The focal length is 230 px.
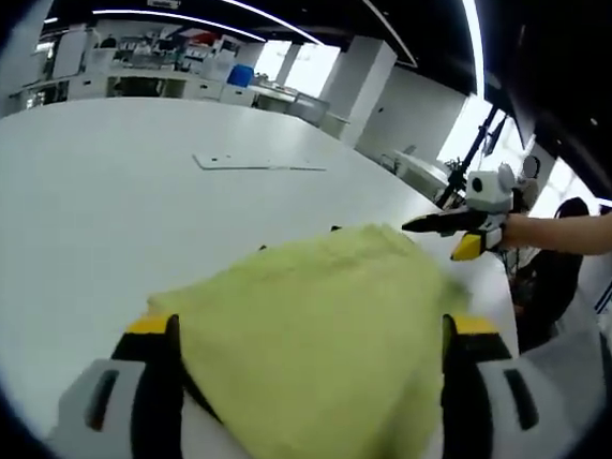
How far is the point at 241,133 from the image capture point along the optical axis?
1.666ft

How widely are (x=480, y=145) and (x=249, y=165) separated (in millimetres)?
1013

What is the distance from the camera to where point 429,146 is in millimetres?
4216

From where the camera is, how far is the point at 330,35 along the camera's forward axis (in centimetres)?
404.3

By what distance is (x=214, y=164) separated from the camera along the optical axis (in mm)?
325

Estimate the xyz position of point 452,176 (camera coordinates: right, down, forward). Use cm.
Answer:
(67.6, -24.0, 86.3)

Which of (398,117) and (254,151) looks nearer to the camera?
(254,151)

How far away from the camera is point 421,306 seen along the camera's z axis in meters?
0.235

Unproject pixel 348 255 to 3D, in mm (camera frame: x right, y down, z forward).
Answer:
(50, 30, 258)

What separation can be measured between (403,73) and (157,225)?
5941mm

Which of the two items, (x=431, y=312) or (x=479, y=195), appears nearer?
(x=431, y=312)

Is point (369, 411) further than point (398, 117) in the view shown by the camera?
No

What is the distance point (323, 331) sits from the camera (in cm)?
16.4

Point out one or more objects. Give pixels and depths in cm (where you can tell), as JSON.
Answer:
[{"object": "yellow-green garment", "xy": [310, 335], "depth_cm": 15.7}, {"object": "white counter", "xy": [74, 195]}]

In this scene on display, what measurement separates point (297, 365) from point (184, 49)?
253.59 inches

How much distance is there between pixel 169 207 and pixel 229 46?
18.354ft

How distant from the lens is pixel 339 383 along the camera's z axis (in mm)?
131

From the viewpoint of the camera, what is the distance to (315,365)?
0.138m
